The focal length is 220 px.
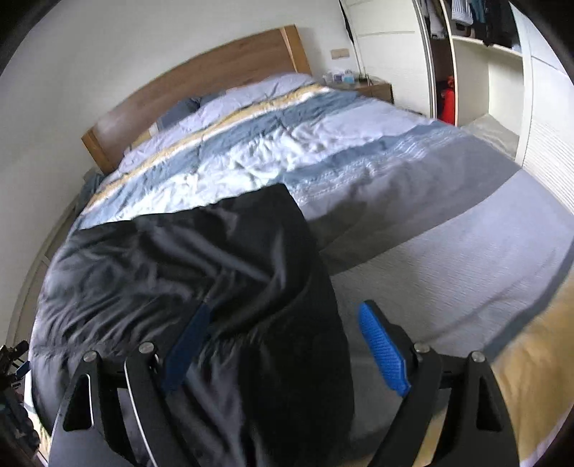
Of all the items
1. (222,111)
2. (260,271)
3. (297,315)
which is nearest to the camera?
(297,315)

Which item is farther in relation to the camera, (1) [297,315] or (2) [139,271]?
(2) [139,271]

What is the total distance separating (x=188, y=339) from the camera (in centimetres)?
8.4

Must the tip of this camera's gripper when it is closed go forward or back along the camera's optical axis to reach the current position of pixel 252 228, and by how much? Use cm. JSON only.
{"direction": "forward", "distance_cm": 6.4}

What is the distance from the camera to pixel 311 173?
399 millimetres

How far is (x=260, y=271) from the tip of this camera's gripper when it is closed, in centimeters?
3.9

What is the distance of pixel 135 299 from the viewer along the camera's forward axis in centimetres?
14.0

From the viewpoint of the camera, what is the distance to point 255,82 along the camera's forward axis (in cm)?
128.1

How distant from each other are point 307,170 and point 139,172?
1002mm

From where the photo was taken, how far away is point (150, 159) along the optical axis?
105.4 cm

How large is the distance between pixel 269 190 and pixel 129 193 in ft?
2.805

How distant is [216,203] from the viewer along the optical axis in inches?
9.01

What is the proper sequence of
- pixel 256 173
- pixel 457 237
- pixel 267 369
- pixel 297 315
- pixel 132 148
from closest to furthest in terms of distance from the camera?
pixel 267 369 → pixel 297 315 → pixel 457 237 → pixel 256 173 → pixel 132 148

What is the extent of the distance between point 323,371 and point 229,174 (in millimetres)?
498

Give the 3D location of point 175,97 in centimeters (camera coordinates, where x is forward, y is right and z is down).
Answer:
(119.3, -78.3, -103.9)

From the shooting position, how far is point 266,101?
1.045 metres

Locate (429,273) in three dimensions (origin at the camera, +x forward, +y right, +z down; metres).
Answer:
(0.208, 0.163, 0.035)

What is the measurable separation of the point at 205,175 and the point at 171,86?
122.6cm

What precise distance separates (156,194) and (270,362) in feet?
2.268

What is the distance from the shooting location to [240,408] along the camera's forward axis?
0.091 meters

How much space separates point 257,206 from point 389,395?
225mm

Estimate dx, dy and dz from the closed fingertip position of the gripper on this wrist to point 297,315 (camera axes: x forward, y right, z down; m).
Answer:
(0.009, 0.008, 0.012)

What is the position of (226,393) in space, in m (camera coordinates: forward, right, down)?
(0.098, -0.032, 0.084)

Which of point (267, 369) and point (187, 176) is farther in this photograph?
point (187, 176)

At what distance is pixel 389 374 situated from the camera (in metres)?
0.069

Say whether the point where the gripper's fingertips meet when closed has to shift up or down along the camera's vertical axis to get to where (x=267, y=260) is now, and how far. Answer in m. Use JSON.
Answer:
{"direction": "up", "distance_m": 0.022}

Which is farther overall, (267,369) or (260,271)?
(260,271)
